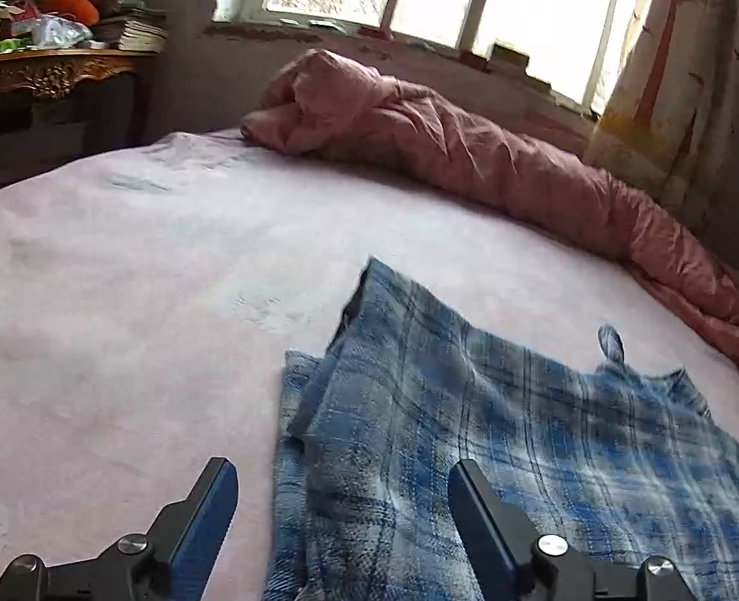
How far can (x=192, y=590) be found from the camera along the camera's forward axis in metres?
0.060

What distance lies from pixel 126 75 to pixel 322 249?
116.2 centimetres

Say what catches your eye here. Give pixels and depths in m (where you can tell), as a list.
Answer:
- crumpled pink duvet (472,147): 0.826 m
- carved wooden table (17,80)
- pink bed sheet (47,349): 0.166 m

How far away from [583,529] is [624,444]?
0.308 feet

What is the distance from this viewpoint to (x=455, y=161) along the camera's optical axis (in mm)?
812

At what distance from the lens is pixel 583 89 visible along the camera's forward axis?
1127mm

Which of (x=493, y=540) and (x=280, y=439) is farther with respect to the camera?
(x=280, y=439)

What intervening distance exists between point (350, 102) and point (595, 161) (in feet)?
2.518

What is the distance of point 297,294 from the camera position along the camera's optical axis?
0.953 ft

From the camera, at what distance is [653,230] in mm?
806

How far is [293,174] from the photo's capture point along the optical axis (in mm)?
615

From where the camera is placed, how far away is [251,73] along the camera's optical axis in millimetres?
1066

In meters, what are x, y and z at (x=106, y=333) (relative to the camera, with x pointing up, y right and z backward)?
(-0.014, -0.149, -0.193)

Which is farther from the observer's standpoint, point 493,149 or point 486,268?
point 493,149

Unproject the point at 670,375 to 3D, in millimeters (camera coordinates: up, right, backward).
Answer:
(-70, 350, -361)

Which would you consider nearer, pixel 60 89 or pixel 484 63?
pixel 60 89

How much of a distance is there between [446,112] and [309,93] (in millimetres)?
324

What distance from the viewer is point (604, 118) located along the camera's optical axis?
0.961 meters
